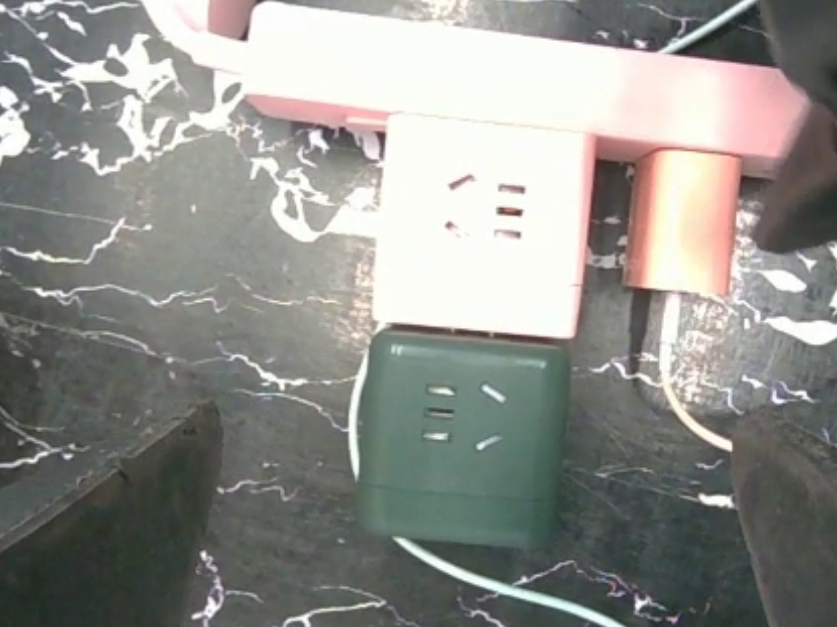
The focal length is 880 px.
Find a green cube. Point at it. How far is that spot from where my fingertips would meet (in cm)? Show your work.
Where the fingertips would meet: at (472, 424), depth ≈ 14.9 cm
Green cube: at (462, 398), depth ≈ 24.0 cm
Ahead = object depth − fingertip depth = 24.0 − 14.9 = 9.1 cm
Right of the fingertips ≈ -0.4 cm
Down from the fingertips ≈ 0.4 cm
Total distance = √(ahead² + right² + down²) = √(9.1² + (-0.4)² + 0.4²) = 9.1 cm
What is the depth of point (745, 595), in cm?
30.7
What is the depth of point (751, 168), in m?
0.266
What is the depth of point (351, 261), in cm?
30.9
